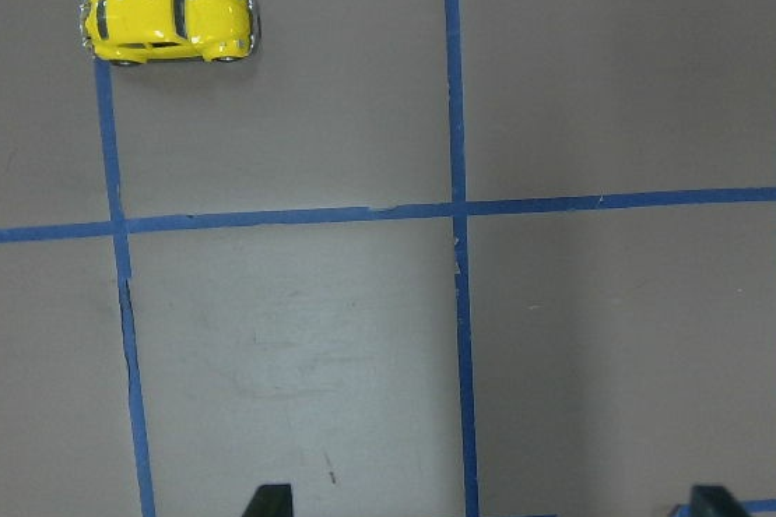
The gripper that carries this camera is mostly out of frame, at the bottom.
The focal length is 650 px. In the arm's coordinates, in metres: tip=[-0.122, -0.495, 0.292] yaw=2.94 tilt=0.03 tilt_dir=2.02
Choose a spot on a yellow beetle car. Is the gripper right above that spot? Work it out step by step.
Yellow beetle car: pixel (132, 24)
Going straight down, the gripper lands at: (445, 293)
Offset right in the picture ≈ -0.193 m
Offset up in the picture ≈ 0.176 m
Picture right, in the arm's axes = (cos(yaw), sin(yaw)) = (cos(2.94), sin(2.94)) = (-0.980, 0.200)
Picture up, in the arm's axes = (-sin(yaw), cos(yaw)) = (-0.200, -0.980)
Move = offset right × picture right + offset up × picture up = -0.193 × (-0.980, 0.200) + 0.176 × (-0.200, -0.980) = (0.154, -0.211) m
New position = tip + move = (-0.122, -0.495) + (0.154, -0.211) = (0.032, -0.706) m
Distance to move = √(0.154² + (-0.211)²) = 0.261 m
Lined up (within 0.02 m)? 0.261 ≥ 0.02, so no
